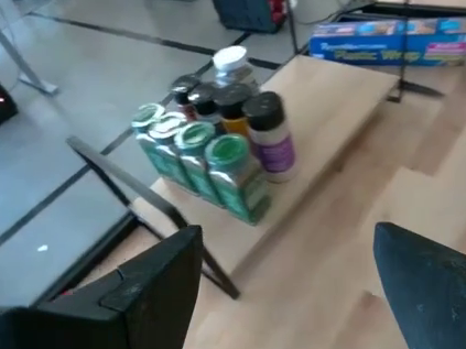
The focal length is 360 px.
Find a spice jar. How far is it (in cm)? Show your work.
Pixel: (238, 177)
Edge pixels: (217, 190), (260, 168)
Size in the image = sqrt((260 - 217)^2 + (190 - 168)^2) = 48 px
Real size ≈ 5.2 cm
Distance from the camera = focal length * real size / size in the image = 360 * 5.2 / 48 = 39.0 cm
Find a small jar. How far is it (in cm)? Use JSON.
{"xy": [269, 132], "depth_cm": 39.8}
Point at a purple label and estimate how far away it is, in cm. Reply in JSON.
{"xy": [277, 154], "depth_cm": 42.3}
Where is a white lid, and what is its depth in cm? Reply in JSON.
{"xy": [230, 56], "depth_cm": 49.2}
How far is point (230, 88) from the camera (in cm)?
43.2
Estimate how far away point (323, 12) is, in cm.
256.6
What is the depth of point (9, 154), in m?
2.444
